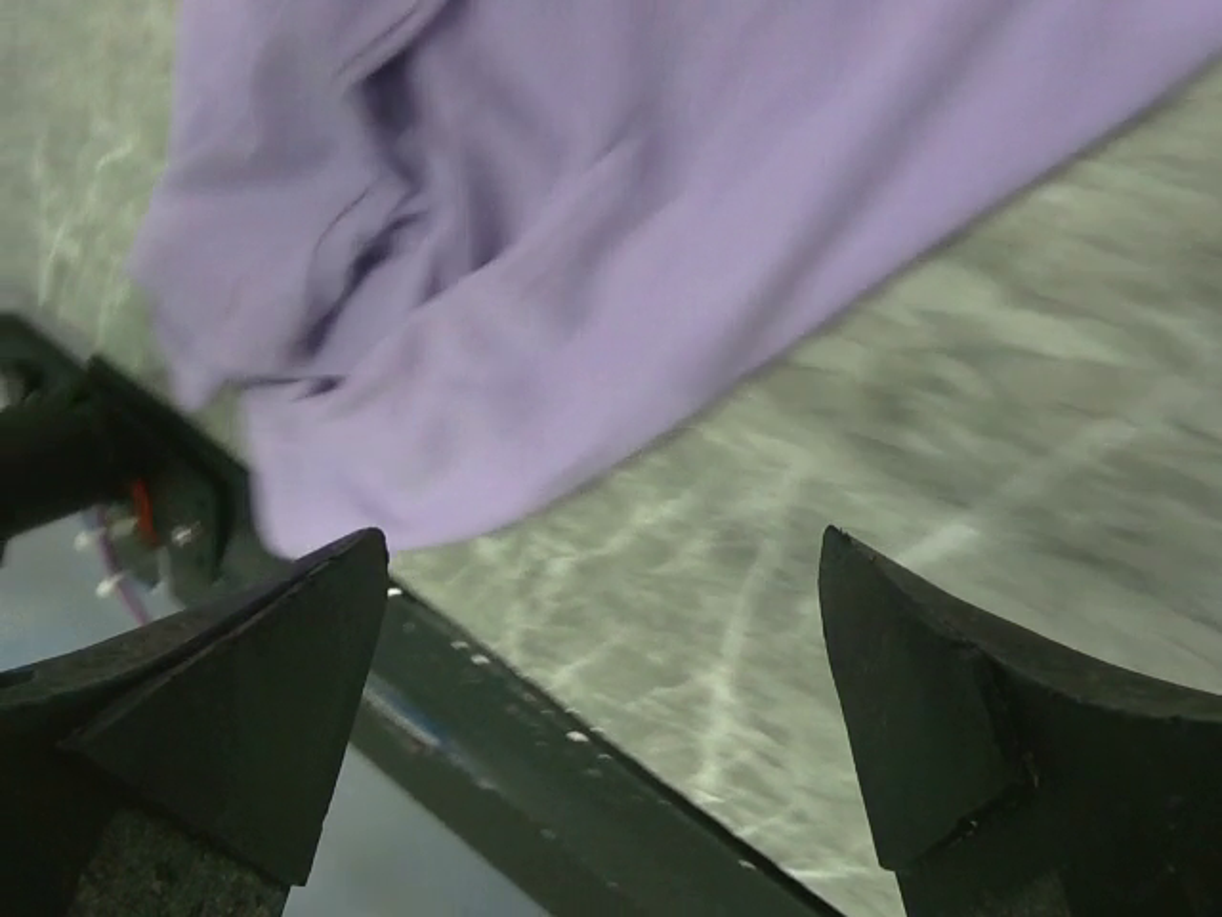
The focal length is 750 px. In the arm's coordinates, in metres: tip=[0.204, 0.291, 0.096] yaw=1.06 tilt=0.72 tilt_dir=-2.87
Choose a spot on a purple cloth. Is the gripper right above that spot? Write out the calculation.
Purple cloth: at (482, 239)
Where the gripper would land: (762, 427)
Gap right in the image ≈ -0.097 m
Gap up in the image ≈ 0.046 m
Image right, in the arm's axes = (cos(yaw), sin(yaw)) = (cos(1.06), sin(1.06)) = (0.489, 0.872)
Image up, in the arm's axes = (-sin(yaw), cos(yaw)) = (-0.872, 0.489)
Move = gap right × image right + gap up × image up = -0.097 × (0.489, 0.872) + 0.046 × (-0.872, 0.489) = (-0.088, -0.062) m
New position = tip + move = (0.204, 0.291) + (-0.088, -0.062) = (0.116, 0.229) m
Distance to move = √((-0.088)² + (-0.062)²) = 0.108 m
Lined up (within 0.02 m)? 0.108 ≥ 0.02, so no
